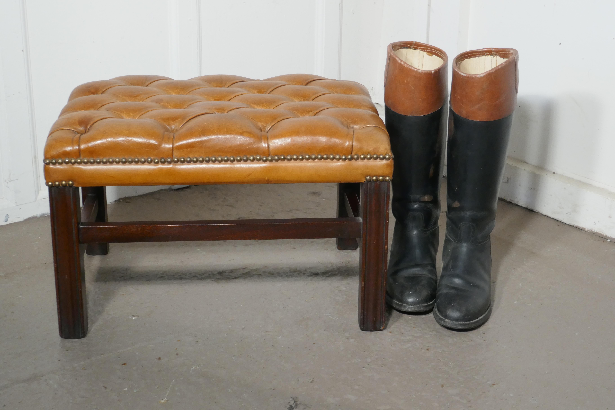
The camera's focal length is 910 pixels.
Any idea how wide the wooden stretcher rail @ <221, 231> is in cm?
Answer:
3 centimeters
What is the length of the leather stool @ <216, 155> at its widest or tallest, whichever is longer in cm?
Answer:
54 centimeters
Which object, the brass stud nail trim @ <215, 158> or the wooden stretcher rail @ <221, 231>, has the longer longest side?
Answer:
The brass stud nail trim
How wide is the reeded wooden leg @ <67, 262> from the gripper's point of view in cm?
Answer:
4 centimeters
What's the end-to-end length of the reeded wooden leg @ <67, 262> in cm?
Answer:
24 centimeters
In the real world, how long is the black riding boot @ <475, 181> in cm?
Answer:
47 centimeters
